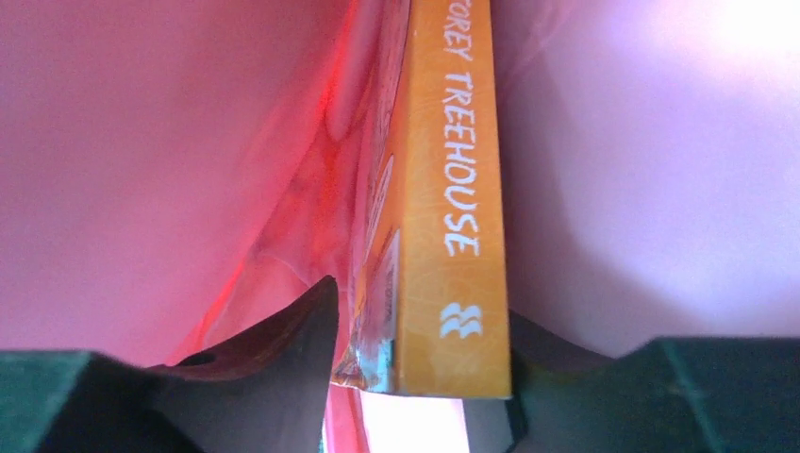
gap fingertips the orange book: 7.2 cm
